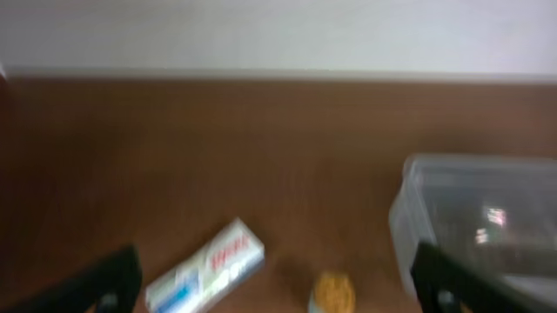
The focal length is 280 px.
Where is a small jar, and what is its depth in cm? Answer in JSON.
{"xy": [333, 295], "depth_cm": 26.4}
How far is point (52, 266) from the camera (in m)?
0.327
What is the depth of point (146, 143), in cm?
45.4
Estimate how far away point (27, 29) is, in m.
0.504
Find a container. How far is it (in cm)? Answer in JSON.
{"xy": [474, 205], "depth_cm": 37.2}
